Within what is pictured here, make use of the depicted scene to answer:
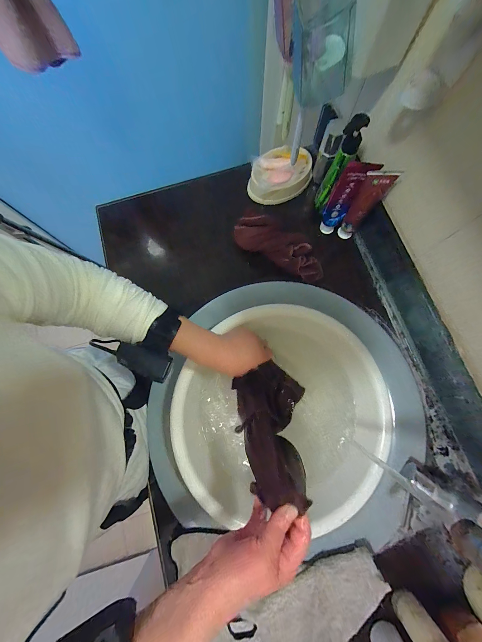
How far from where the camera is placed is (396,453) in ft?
1.278

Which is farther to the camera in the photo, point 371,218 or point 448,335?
point 371,218

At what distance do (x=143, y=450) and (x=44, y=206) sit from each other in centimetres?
93.1

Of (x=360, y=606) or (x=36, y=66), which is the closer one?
(x=360, y=606)

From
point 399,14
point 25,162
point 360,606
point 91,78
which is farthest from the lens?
point 25,162

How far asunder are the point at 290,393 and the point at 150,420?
0.271 meters

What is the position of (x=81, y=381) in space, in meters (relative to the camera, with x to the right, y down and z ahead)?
(-0.166, 0.063, 0.242)

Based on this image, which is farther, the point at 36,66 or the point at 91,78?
the point at 91,78

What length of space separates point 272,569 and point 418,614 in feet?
1.032

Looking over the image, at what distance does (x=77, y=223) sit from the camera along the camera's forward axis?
3.171 feet

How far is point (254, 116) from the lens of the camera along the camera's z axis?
0.646 meters

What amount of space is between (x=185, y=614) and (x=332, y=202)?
22.81 inches

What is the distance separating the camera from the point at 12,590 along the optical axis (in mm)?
163

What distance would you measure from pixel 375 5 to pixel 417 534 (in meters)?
0.724

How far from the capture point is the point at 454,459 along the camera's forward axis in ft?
1.336

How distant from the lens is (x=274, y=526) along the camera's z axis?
242mm

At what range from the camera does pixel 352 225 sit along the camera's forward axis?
1.495 ft

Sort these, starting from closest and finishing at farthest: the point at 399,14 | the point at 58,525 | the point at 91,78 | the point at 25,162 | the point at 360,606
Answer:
the point at 58,525 → the point at 399,14 → the point at 360,606 → the point at 91,78 → the point at 25,162

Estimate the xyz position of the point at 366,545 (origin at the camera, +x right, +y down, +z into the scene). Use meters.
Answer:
(0.198, 0.354, 0.366)

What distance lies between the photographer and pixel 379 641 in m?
0.341

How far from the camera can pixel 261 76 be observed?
554 mm

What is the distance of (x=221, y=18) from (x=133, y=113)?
1.574 ft

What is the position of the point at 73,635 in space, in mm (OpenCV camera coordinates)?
(-148, 278, 205)
